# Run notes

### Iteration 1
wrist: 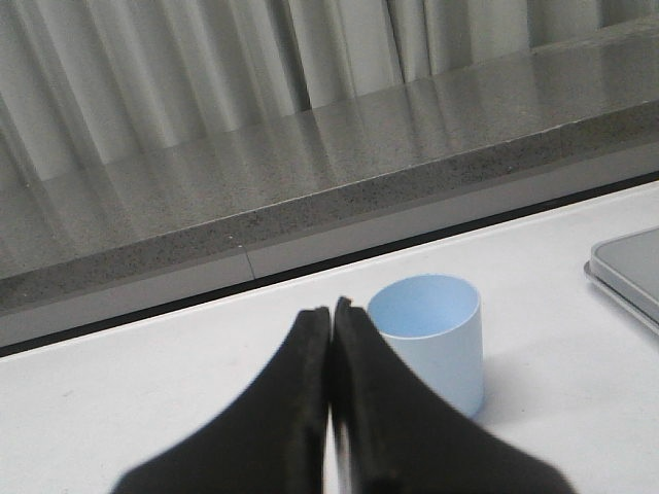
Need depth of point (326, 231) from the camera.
58.4 cm

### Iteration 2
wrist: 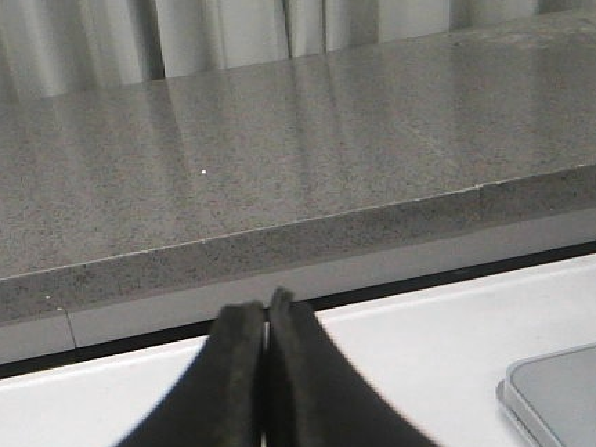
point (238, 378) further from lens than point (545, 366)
nope
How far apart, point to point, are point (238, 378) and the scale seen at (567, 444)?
38.1 cm
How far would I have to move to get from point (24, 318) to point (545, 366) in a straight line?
40.9 cm
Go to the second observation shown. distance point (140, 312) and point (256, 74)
59.3 cm

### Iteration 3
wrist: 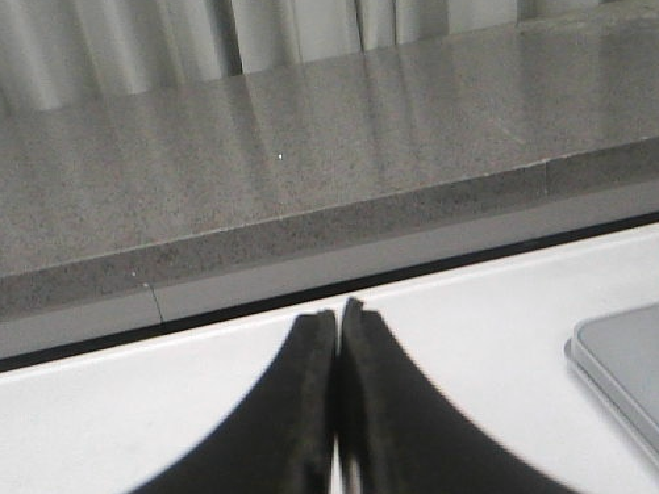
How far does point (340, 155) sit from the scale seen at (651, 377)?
37.2 cm
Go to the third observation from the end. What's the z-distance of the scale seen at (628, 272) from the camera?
38.3 cm
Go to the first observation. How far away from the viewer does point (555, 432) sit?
31.7 cm
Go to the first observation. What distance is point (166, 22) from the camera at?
109.6 cm
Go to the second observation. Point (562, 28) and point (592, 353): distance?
78.0 cm
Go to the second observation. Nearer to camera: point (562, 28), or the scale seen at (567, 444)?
the scale seen at (567, 444)
